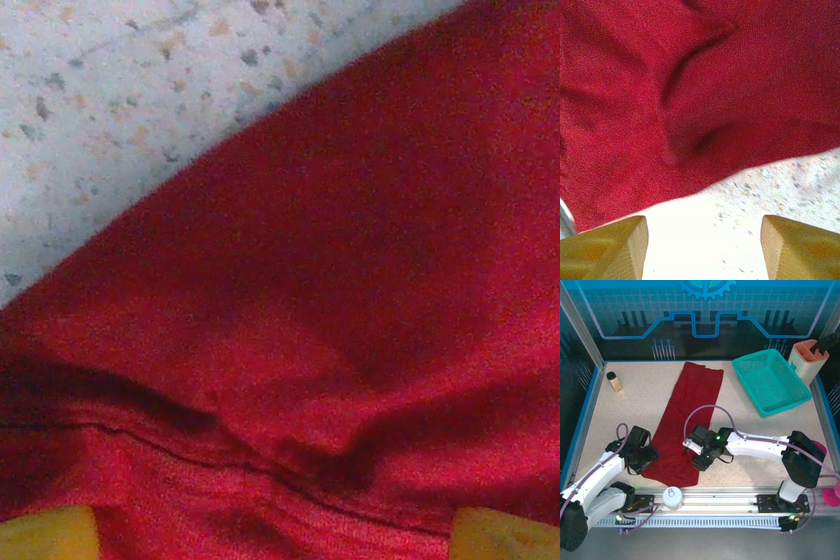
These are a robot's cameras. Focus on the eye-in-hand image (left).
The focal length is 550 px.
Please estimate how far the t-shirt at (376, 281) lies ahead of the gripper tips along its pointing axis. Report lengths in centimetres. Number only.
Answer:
3.4
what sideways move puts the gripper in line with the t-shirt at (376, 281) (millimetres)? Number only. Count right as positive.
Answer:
20
